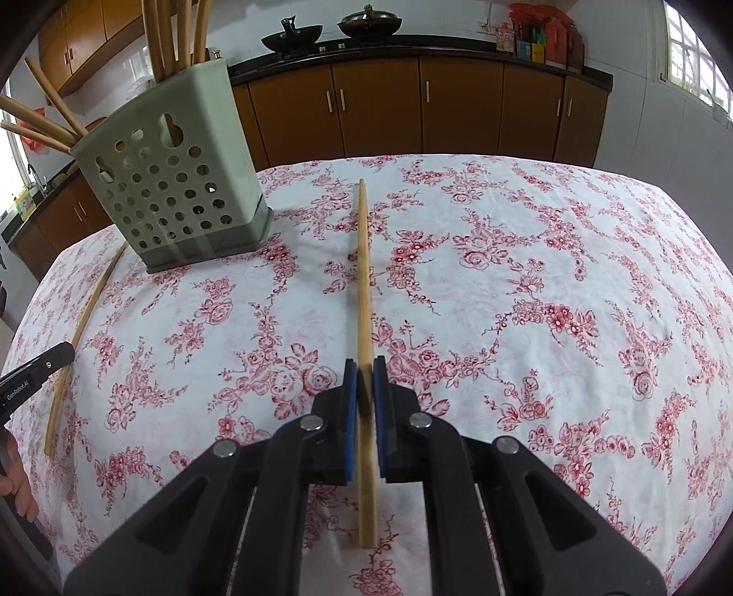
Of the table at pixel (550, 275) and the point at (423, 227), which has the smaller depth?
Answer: The table at pixel (550, 275)
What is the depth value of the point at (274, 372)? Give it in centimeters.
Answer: 13.6cm
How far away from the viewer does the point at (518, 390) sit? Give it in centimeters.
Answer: 11.6cm
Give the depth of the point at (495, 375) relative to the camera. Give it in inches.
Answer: 4.8in
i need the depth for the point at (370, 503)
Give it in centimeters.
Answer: 9.2cm
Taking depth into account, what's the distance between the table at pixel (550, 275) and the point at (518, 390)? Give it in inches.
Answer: 3.6in
